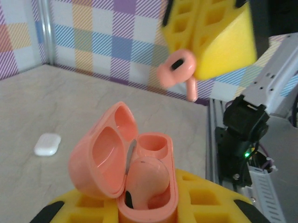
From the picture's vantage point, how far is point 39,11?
2.384 ft

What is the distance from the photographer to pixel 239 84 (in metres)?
0.69

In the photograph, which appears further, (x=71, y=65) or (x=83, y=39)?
(x=71, y=65)

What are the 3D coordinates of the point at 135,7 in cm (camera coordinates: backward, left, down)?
(-66.1, 4.0, -38.3)

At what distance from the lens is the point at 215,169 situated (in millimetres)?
416

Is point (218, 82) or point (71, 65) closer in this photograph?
point (218, 82)

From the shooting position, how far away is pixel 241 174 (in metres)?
0.40

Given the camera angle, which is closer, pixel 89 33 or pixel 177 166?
pixel 177 166

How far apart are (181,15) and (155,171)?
3.69 inches

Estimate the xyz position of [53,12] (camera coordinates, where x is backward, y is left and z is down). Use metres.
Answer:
(-0.749, 0.383, -0.414)

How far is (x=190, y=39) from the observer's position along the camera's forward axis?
0.327 feet

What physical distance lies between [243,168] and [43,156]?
1.453 ft

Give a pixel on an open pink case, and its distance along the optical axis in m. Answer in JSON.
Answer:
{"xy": [100, 153], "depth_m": 0.066}

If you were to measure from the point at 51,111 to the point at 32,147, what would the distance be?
144mm

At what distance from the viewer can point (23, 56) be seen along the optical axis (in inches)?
28.19

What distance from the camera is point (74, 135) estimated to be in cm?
44.9

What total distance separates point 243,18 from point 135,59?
698mm

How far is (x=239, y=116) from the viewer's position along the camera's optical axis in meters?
0.39
